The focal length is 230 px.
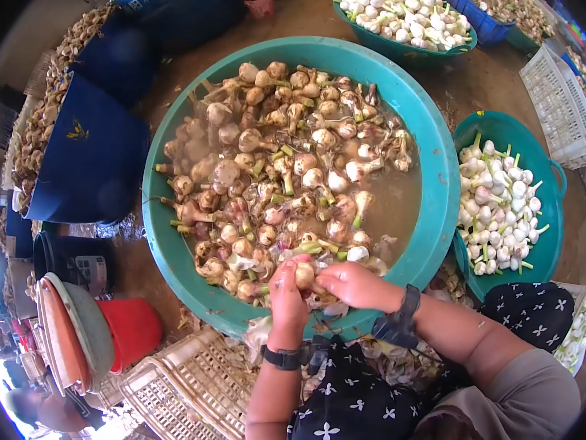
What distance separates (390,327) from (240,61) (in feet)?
2.24

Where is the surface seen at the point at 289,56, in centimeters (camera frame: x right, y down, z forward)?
(-1.0, -44.9, 49.7)

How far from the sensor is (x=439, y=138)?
38.7cm

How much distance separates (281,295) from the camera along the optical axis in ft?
1.04

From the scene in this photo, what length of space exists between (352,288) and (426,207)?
0.952 ft

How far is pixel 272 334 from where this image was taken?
31.5 centimetres

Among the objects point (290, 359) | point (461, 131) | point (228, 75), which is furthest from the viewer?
point (228, 75)

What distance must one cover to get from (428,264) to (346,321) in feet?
0.64

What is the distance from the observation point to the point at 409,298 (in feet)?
0.89

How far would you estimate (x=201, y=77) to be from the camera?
0.49m

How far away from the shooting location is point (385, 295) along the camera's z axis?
0.28 m

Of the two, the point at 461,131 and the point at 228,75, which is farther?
the point at 228,75

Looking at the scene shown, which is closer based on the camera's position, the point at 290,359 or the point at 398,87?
the point at 290,359

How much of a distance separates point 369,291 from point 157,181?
0.55m

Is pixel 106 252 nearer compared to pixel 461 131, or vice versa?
pixel 461 131

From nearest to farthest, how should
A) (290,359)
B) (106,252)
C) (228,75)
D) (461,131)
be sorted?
(290,359)
(461,131)
(228,75)
(106,252)

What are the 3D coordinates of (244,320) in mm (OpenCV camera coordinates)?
(-104, 213, 438)

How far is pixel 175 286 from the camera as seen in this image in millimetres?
452

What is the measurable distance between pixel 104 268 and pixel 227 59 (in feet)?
3.03

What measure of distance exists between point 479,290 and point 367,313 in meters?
0.29

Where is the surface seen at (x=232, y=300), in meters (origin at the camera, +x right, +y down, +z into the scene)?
(-0.143, 0.188, 0.492)

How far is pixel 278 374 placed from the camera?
11.44 inches

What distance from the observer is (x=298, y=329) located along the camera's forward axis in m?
0.32
